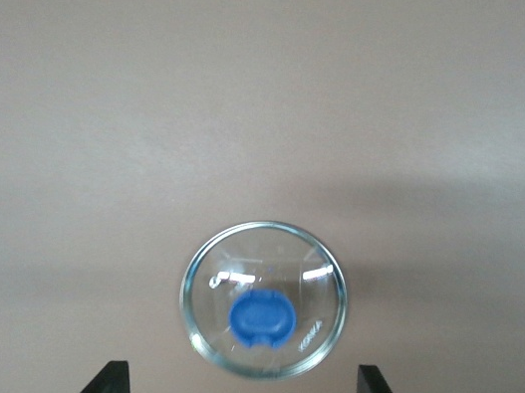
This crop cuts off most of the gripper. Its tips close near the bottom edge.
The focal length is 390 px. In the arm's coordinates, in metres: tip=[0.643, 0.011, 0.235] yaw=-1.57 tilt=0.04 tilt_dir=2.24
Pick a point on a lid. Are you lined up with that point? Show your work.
Lid: at (263, 294)
Spot straight below the gripper: (266, 274)
Offset right in the image ≈ -0.001 m
Offset up in the image ≈ -0.009 m
Image right, in the arm's axes = (cos(yaw), sin(yaw)) = (cos(-1.57), sin(-1.57)) = (0.001, -1.000)
Image up, in the arm's axes = (-sin(yaw), cos(yaw)) = (1.000, 0.001)
Move = offset right · image right + offset up · image up = -0.001 · (0.001, -1.000) + (-0.009) · (1.000, 0.001) = (-0.009, 0.001) m
Target = tip + move = (0.643, 0.011) + (-0.009, 0.001) = (0.634, 0.012) m
Length of the move = √((-0.009)² + 0.001²) = 0.009 m
Lined up (within 0.02 m)? 0.009 < 0.02, so yes
